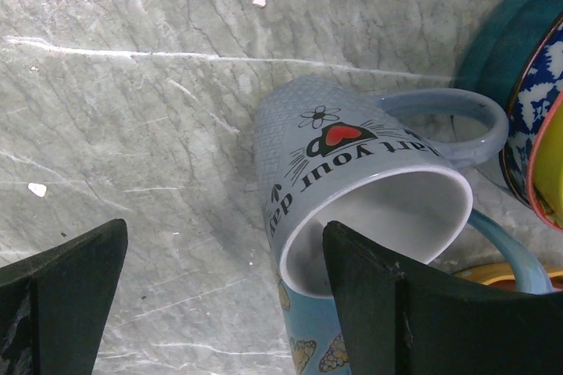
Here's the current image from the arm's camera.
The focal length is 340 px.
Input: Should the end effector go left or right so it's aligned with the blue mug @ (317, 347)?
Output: Right
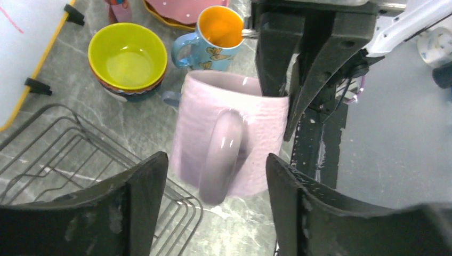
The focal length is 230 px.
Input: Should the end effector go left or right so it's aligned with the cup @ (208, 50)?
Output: Left
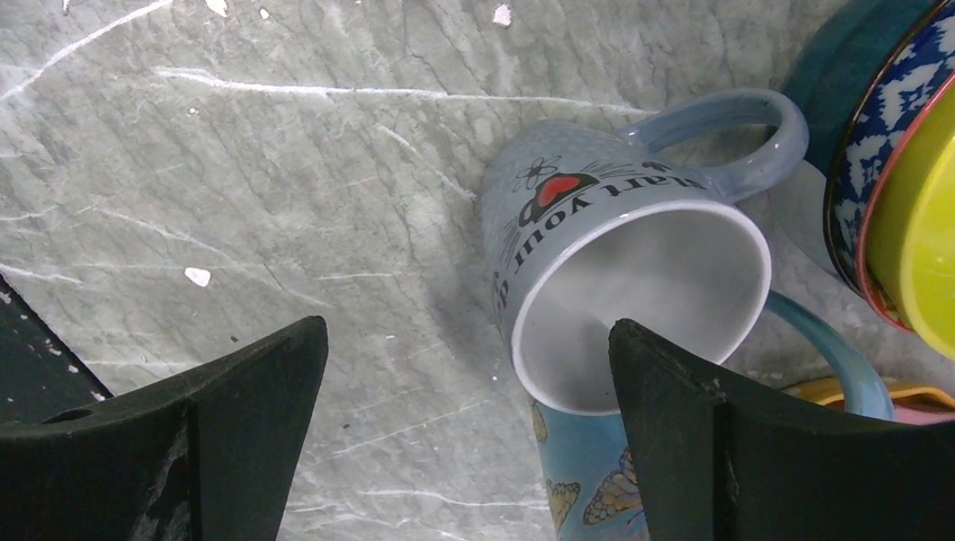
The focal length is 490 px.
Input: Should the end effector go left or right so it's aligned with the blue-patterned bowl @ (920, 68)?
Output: Right
